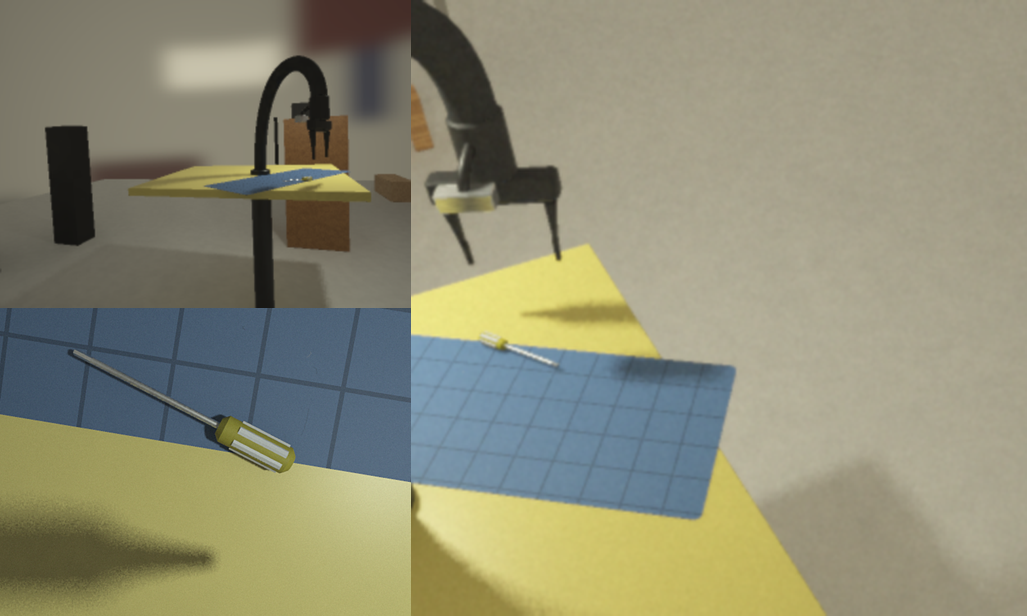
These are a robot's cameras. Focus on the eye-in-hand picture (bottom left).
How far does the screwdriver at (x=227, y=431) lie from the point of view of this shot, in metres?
The screwdriver at (x=227, y=431) has a depth from the camera of 0.195 metres.
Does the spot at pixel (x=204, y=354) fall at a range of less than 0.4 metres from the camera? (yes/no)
Yes.
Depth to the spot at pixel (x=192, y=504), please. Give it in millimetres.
The spot at pixel (x=192, y=504) has a depth from the camera of 214 millimetres.
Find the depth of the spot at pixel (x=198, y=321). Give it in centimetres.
The depth of the spot at pixel (x=198, y=321) is 20.7 centimetres.
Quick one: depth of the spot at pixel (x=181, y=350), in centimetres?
From the lens, the spot at pixel (x=181, y=350) is about 20.8 centimetres away.
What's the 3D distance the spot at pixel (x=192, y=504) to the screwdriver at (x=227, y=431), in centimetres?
Between the spot at pixel (x=192, y=504) and the screwdriver at (x=227, y=431), the distance is 4.6 centimetres.
